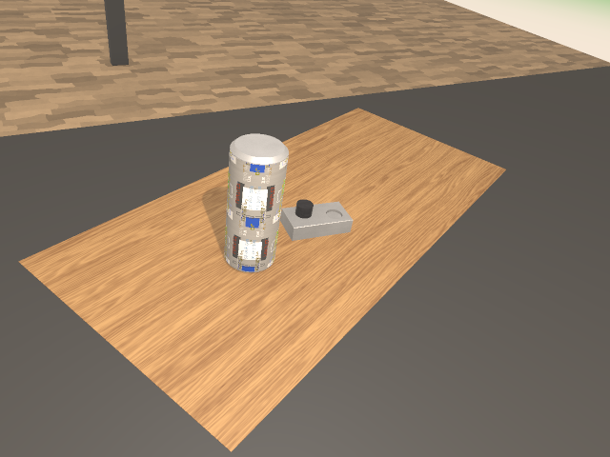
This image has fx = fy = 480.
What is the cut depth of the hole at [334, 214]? 3 millimeters
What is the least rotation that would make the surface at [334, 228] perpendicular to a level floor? 1°
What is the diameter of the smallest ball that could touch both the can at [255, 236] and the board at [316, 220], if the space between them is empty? 32 millimeters
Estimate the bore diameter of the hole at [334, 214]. 19 millimeters
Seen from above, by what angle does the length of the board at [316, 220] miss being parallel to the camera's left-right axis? 23°
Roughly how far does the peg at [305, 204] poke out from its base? 13 millimeters
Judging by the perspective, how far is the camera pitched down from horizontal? 36°
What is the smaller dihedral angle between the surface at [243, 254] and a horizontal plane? 90°
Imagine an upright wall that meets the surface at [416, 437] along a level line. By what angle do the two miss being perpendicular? 0°
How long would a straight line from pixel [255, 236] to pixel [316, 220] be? 110 millimeters
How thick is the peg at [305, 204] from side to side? 19 millimeters
